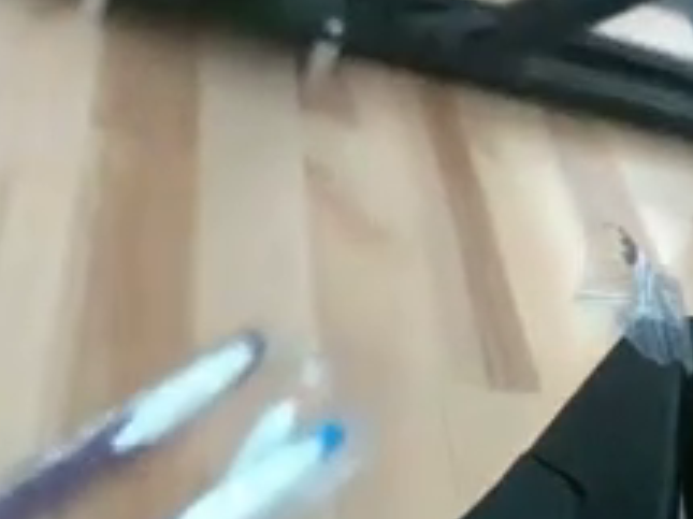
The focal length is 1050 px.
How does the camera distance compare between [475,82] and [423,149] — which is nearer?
[423,149]

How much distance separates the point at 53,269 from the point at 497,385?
0.16 metres

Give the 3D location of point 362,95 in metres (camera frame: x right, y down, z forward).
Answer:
(0.009, -0.082, 0.526)

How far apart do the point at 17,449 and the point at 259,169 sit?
6.62 inches

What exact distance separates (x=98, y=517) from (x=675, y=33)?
0.56 meters

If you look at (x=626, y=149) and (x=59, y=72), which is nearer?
(x=59, y=72)

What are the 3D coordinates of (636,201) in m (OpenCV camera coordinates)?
(0.153, -0.030, 0.537)

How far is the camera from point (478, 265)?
1.492 ft

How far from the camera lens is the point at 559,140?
0.56 metres

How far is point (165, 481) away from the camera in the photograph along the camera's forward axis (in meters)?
0.33

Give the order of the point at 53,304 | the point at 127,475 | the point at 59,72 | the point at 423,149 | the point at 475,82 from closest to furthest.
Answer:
the point at 127,475, the point at 53,304, the point at 59,72, the point at 423,149, the point at 475,82

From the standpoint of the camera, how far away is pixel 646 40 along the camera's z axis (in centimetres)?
68.3

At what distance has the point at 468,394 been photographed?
1.299 feet

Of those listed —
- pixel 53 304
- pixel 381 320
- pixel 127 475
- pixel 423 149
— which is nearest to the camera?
pixel 127 475

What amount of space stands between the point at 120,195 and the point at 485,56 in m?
0.22

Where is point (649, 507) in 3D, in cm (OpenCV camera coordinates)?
(1.9, 1.6, 6.5)

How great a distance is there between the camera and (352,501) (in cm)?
34.6

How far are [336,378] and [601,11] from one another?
27.2 cm

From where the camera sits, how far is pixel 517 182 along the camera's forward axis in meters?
0.51

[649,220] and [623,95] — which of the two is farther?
[623,95]

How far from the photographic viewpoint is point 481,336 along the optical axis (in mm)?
422

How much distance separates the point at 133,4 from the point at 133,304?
0.630 feet

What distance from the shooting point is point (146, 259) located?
1.309ft
